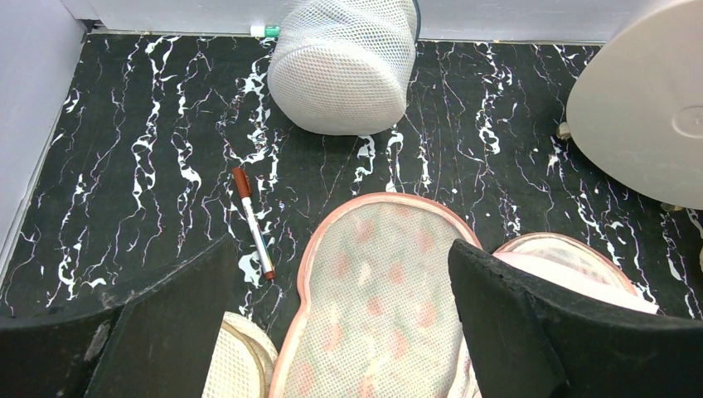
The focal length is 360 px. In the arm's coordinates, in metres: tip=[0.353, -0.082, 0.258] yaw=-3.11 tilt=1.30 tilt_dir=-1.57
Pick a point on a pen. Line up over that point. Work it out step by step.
Pen: at (253, 224)
Going straight down, the gripper lands at: (326, 318)
Offset right in the image ≈ -0.084 m
Offset up in the image ≈ 0.100 m
Image right, in the arm's axes = (cos(yaw), sin(yaw)) = (cos(-3.11), sin(-3.11)) = (-1.000, -0.032)
Image up, in the arm's axes = (-sin(yaw), cos(yaw)) = (0.032, -1.000)
Move = offset right × image right + offset up × image up = -0.084 × (-1.000, -0.032) + 0.100 × (0.032, -1.000) = (0.087, -0.097) m
Target = tip + move = (0.353, -0.082) + (0.087, -0.097) = (0.440, -0.179) m
Distance to move = √(0.087² + (-0.097)²) = 0.130 m
Lined up to begin with (within 0.02 m)? 0.130 ≥ 0.02, so no
